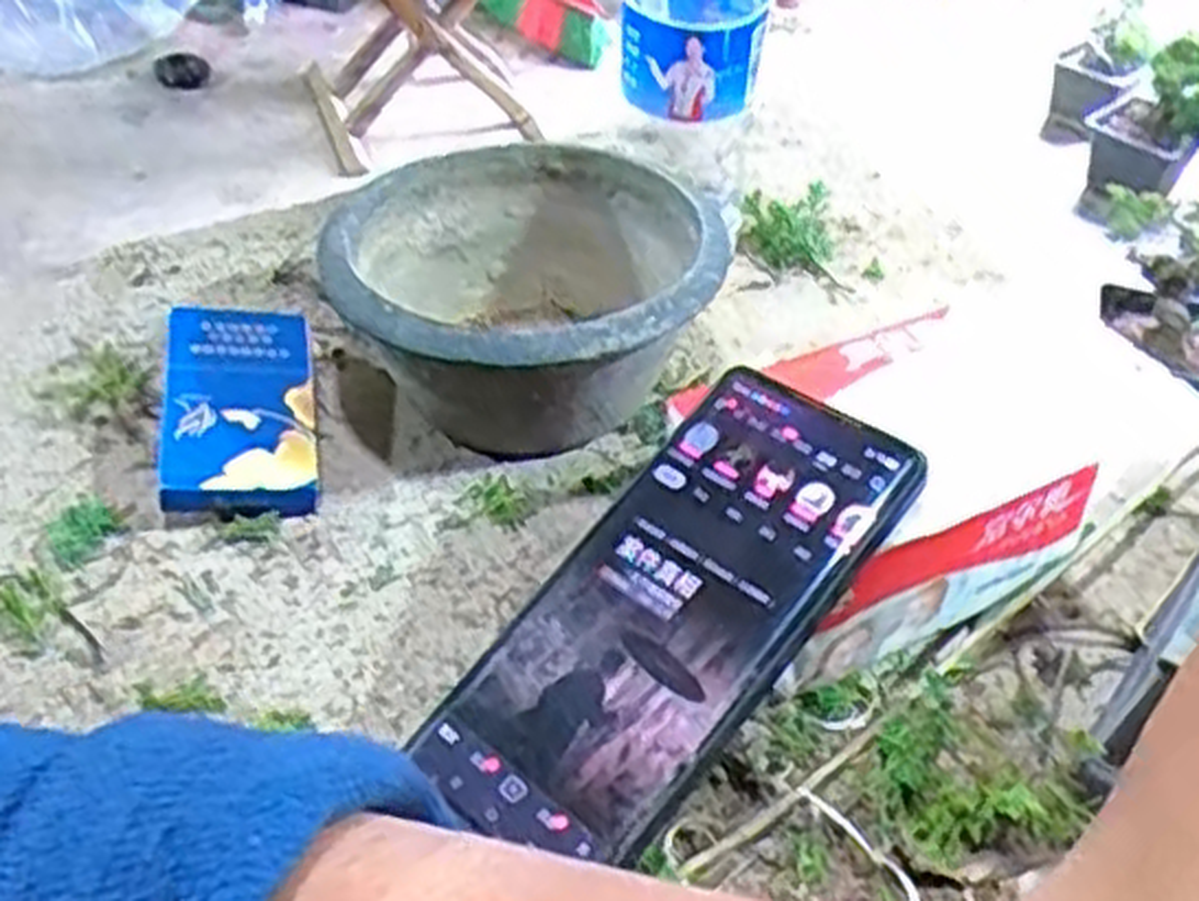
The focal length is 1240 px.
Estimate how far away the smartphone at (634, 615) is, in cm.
36.2
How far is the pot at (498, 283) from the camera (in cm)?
49.1
